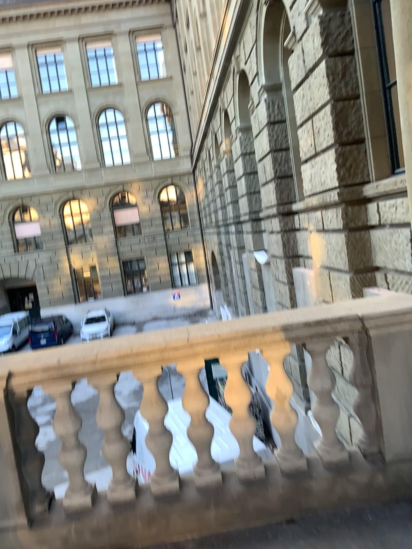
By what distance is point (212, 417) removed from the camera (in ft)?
8.40

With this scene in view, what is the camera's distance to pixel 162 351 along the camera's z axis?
240 centimetres

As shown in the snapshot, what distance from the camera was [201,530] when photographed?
2448 millimetres

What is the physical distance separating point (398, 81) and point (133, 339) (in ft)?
6.25

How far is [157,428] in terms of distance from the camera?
8.37ft

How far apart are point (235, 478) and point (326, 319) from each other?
94cm

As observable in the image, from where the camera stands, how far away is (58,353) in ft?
8.08

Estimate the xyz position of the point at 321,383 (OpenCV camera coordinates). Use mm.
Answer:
(610, 574, 2574)

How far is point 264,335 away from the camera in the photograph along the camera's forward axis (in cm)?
243

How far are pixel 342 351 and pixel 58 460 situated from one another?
5.26 ft

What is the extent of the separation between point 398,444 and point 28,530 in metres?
1.91

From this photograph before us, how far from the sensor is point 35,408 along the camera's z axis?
2.46 m

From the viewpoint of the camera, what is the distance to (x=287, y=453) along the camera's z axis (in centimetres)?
257

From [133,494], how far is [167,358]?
2.50 ft

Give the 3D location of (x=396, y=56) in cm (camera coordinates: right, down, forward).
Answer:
(99, -113, 248)

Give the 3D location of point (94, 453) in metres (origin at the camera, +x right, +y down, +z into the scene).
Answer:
(-0.59, 0.95, 2.57)

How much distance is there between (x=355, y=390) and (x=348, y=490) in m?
0.50

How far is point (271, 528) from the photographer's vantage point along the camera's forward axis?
7.92 feet
